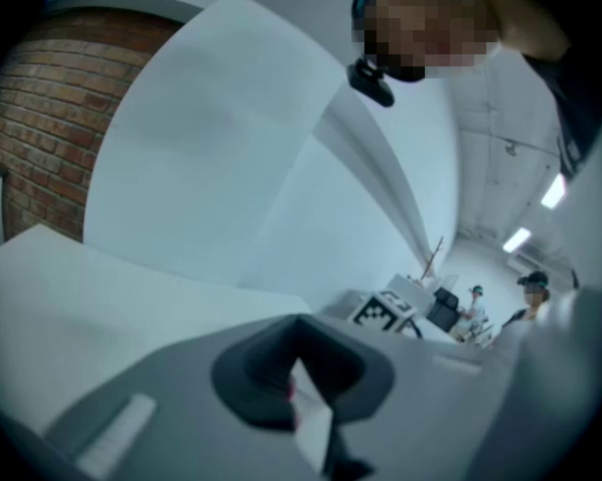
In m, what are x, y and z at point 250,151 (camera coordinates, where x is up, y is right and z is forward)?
(0.189, -0.107, 0.285)

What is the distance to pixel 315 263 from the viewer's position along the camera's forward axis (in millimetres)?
762

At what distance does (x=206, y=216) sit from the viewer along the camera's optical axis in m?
0.291

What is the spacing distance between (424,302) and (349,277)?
0.493 meters

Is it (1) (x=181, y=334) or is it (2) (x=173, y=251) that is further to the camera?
(2) (x=173, y=251)

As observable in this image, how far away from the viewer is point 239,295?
1.188ft

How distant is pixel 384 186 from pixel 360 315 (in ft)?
2.850

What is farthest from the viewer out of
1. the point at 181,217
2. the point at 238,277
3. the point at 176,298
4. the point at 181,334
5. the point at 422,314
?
the point at 422,314

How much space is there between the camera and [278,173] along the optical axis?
33.4 centimetres

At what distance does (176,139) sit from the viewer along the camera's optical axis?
20.5 centimetres

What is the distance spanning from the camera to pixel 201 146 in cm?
23.4

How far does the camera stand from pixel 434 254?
61.15 inches

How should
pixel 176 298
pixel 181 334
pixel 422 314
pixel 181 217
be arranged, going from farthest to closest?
pixel 422 314 > pixel 181 217 > pixel 176 298 > pixel 181 334

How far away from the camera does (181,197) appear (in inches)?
9.88

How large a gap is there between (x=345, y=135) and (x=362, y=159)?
0.522ft

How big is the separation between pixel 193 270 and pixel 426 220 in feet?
4.991

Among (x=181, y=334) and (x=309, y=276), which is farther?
(x=309, y=276)

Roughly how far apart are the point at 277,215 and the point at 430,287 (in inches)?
190.15

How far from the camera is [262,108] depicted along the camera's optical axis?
0.257 meters

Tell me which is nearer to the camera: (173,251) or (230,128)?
(230,128)

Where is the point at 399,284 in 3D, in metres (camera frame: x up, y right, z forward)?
(-0.284, 0.637, 0.874)

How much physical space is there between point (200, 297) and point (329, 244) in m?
0.612

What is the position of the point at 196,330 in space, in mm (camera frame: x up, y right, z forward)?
(-158, -180, 209)
